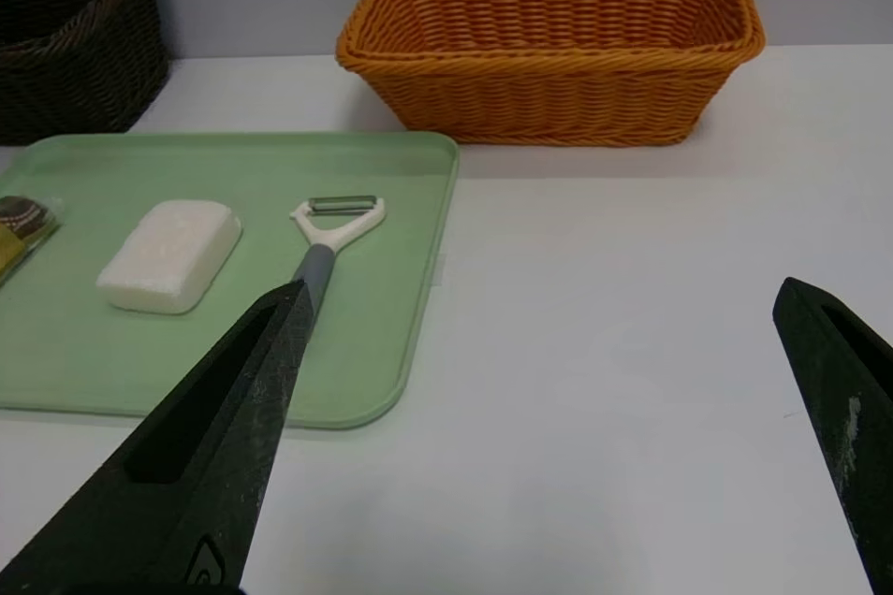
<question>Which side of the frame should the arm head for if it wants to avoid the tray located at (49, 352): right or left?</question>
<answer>right</answer>
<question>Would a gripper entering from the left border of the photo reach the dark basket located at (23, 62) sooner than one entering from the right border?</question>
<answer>yes</answer>
